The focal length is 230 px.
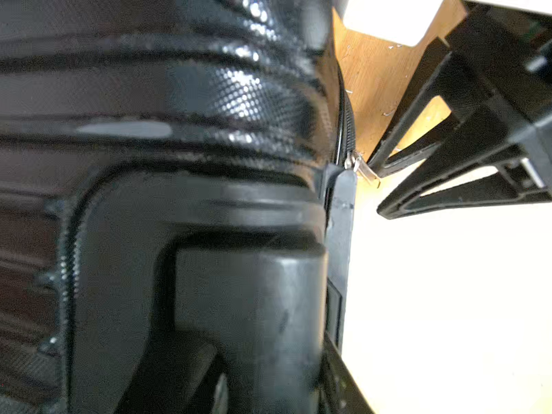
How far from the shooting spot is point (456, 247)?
0.225 meters

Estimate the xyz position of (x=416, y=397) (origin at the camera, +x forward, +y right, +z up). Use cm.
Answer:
(23.0, 13.6, -17.4)

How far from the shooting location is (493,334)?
8.59 inches

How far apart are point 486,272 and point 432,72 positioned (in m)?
0.183

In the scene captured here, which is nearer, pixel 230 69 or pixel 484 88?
pixel 230 69

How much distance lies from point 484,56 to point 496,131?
0.040 meters

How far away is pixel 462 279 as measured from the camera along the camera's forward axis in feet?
0.734

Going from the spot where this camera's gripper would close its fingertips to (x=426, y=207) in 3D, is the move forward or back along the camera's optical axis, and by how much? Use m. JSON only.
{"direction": "forward", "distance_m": 0.048}

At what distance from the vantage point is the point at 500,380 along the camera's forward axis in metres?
0.216

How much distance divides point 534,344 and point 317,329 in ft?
0.897

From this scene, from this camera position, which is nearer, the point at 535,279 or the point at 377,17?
the point at 377,17

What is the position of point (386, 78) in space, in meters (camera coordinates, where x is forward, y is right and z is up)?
(0.240, 0.111, 0.122)

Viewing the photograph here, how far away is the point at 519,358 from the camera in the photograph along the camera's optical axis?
21.4 cm

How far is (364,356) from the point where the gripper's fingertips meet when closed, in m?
0.196

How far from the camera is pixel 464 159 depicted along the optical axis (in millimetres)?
115

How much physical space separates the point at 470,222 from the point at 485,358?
0.383 feet

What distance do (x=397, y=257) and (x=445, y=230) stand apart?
0.049 meters

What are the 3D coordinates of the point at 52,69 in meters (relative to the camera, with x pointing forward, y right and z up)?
(0.060, -0.061, 0.035)

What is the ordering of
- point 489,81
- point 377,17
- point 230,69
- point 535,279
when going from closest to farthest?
point 230,69
point 377,17
point 489,81
point 535,279

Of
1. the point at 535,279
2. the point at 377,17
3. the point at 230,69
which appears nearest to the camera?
the point at 230,69

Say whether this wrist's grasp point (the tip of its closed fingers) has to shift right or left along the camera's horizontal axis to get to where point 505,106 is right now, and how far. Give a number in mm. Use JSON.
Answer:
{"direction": "right", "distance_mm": 105}

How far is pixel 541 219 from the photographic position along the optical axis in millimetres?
211

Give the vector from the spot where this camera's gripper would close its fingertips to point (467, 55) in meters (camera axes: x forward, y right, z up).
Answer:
(0.029, 0.103, 0.124)

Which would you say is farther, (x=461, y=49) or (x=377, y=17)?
(x=461, y=49)

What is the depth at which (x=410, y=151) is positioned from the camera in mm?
158

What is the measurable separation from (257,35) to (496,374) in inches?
12.46

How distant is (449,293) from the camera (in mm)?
226
